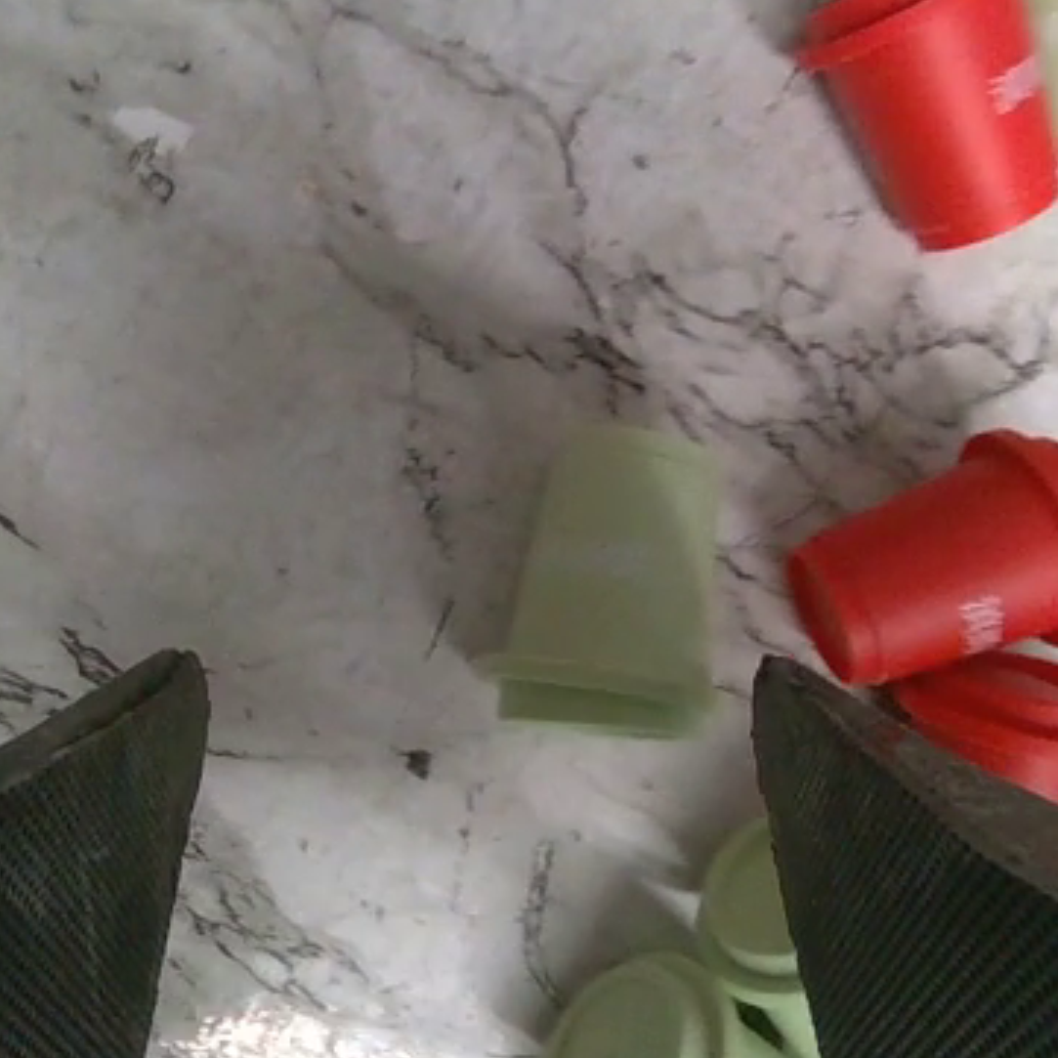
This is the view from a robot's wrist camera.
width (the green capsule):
2.9cm
